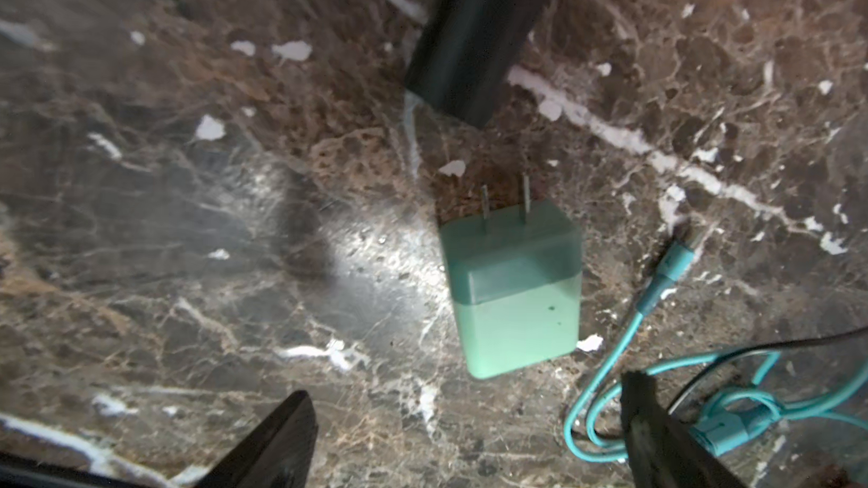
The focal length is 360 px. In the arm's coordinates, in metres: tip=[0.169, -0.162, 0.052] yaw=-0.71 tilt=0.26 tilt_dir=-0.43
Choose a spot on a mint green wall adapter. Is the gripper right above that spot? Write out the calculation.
Mint green wall adapter: at (511, 294)
Spot straight below the gripper: (437, 303)
Offset right in the picture ≈ 0.017 m
Offset up in the picture ≈ 0.020 m
Picture right, in the arm's axes = (cos(yaw), sin(yaw)) = (cos(-0.71), sin(-0.71)) = (0.758, -0.652)
Picture up, in the arm's axes = (-sin(yaw), cos(yaw)) = (0.652, 0.758)
Move = offset right · picture right + offset up · picture up = 0.017 · (0.758, -0.652) + 0.020 · (0.652, 0.758) = (0.026, 0.004) m
New position = tip + move = (0.169, -0.162) + (0.026, 0.004) = (0.195, -0.158) m
Distance to move = √(0.026² + 0.004²) = 0.026 m
Lined up (within 0.02 m)? 0.026 ≥ 0.02, so no
